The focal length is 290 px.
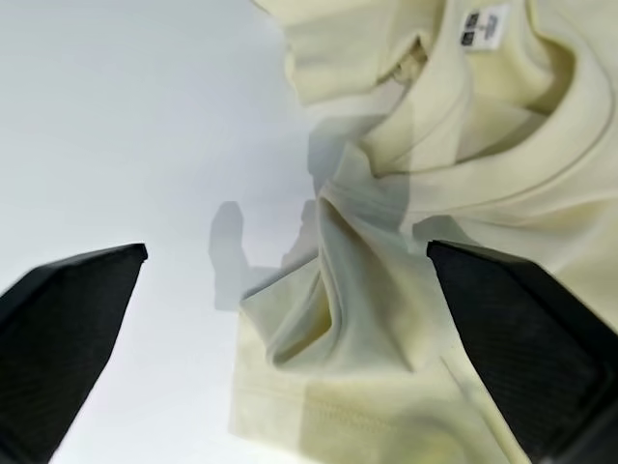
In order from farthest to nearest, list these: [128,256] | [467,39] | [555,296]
[467,39] > [128,256] > [555,296]

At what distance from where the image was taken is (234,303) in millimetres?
152

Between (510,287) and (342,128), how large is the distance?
12.2 cm

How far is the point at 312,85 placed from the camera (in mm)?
154

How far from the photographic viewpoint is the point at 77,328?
0.07 m

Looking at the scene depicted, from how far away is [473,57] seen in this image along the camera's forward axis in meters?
0.12

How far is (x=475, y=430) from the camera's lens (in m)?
0.11

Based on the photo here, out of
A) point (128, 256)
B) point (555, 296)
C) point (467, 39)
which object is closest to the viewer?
point (555, 296)

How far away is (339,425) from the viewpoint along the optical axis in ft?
0.42

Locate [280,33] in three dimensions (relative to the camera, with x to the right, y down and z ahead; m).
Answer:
(-0.017, -0.127, 0.176)

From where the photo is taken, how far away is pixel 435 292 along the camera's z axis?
0.10 metres

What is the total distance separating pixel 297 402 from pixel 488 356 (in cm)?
9.4

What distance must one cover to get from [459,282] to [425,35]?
0.398 feet

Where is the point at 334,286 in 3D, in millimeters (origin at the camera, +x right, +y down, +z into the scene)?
(9, 14, 99)

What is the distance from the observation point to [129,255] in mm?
92

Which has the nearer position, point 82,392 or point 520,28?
point 82,392

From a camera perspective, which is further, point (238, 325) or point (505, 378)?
point (238, 325)

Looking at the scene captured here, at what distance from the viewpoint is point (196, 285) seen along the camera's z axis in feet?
0.52

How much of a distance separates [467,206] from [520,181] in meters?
0.02

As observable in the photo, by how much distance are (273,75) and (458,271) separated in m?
0.15

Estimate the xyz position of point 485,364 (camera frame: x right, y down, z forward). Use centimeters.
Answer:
(4.3, 2.9, 7.2)

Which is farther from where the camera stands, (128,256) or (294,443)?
(294,443)
